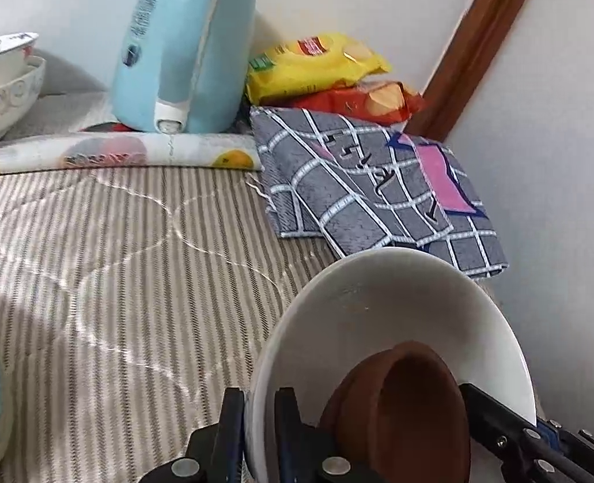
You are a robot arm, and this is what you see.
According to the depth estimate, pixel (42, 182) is 0.255 m from the camera.
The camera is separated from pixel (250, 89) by 0.381 m.
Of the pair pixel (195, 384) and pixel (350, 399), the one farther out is pixel (195, 384).
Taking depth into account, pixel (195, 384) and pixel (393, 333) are 0.121 m apart.
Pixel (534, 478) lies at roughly 0.069 m from the camera.
